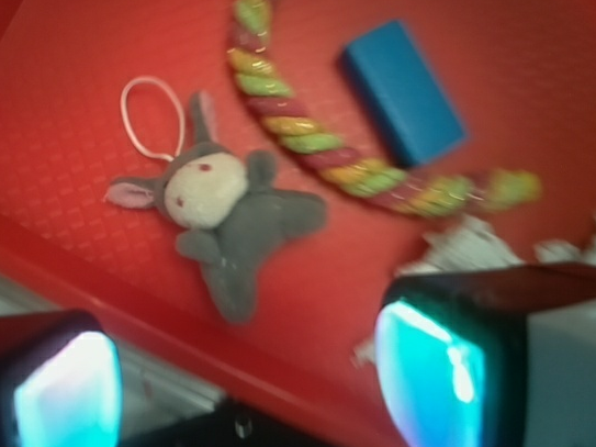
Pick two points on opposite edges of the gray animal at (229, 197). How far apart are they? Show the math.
True span ≈ 4.8 cm
Opposite edges: (179, 252), (270, 155)
Apparent span = √((270 − 179)² + (252 − 155)²) = 133 px
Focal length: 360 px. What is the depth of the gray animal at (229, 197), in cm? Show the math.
Distance = focal length × true span ÷ apparent span = 360 × 4.8 ÷ 133 = 13.0 cm
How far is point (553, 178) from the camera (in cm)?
16.7
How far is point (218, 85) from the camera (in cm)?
16.4
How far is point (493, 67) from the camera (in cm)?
16.9
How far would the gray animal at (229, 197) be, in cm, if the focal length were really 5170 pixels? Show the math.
Distance = focal length × true span ÷ apparent span = 5170 × 4.8 ÷ 133 = 186.6 cm
